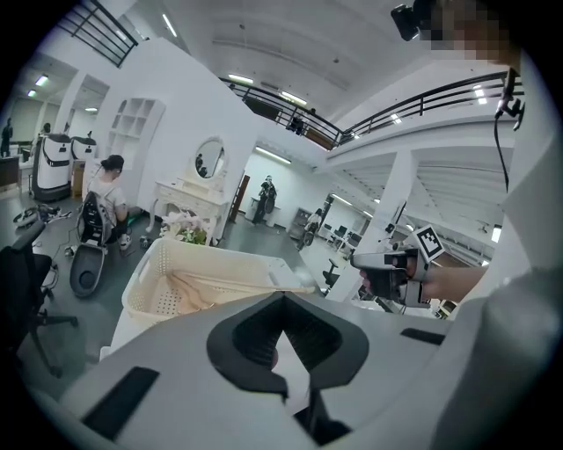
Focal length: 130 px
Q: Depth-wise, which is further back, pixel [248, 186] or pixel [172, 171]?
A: Pixel [248, 186], I'd say.
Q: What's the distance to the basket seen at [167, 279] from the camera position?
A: Estimated at 1.1 feet.
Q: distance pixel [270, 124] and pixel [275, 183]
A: Around 6.2 feet, point to point.
